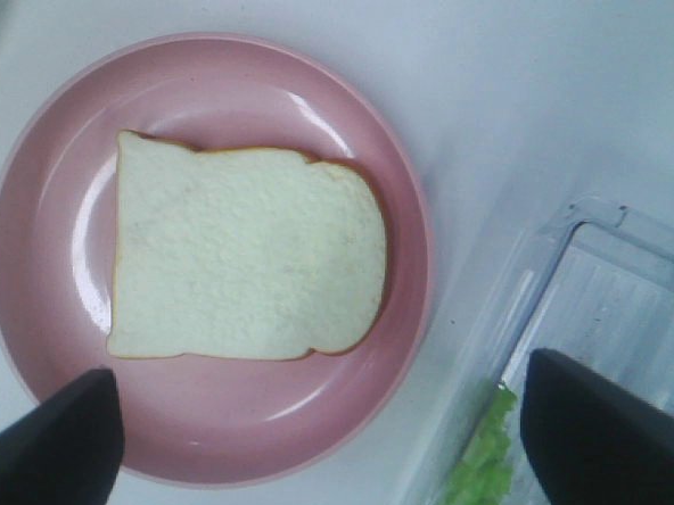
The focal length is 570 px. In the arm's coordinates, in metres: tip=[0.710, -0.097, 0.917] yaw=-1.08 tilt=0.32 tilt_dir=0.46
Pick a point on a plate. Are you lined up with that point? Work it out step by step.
Plate: at (208, 421)
Going straight down, the gripper lands at: (300, 304)
Error right in the picture ≈ -0.046 m
Error up in the picture ≈ -0.063 m
Picture right, in the arm's axes = (cos(yaw), sin(yaw)) = (cos(-1.08), sin(-1.08)) = (0.471, -0.882)
Picture up, in the arm's axes = (-sin(yaw), cos(yaw)) = (0.882, 0.471)
Move = error right × picture right + error up × picture up = -0.046 × (0.471, -0.882) + (-0.063) × (0.882, 0.471) = (-0.077, 0.011) m
New position = tip + move = (0.710, -0.097) + (-0.077, 0.011) = (0.633, -0.086) m
Length of the move = √((-0.077)² + 0.011²) = 0.078 m
Lined up (within 0.02 m)? 0.078 ≥ 0.02, so no
